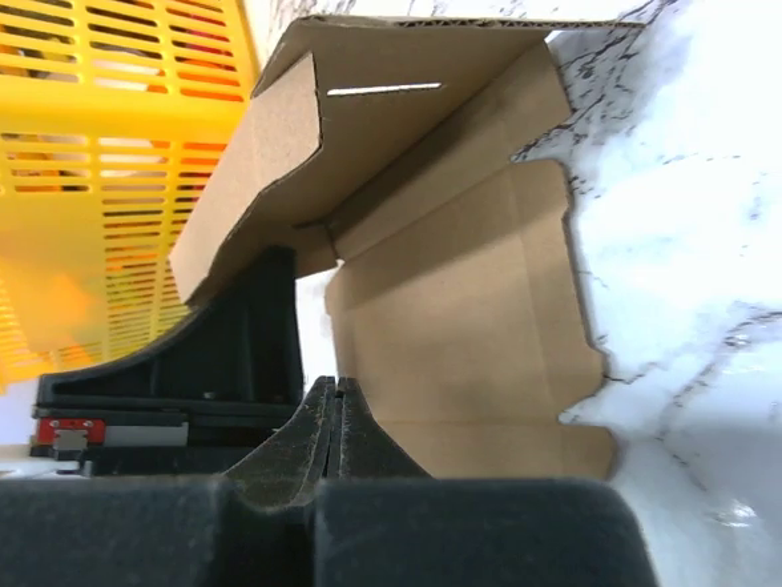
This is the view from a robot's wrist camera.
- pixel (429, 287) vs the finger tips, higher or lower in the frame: higher
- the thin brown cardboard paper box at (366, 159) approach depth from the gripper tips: 3.8 in
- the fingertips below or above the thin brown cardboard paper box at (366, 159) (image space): below
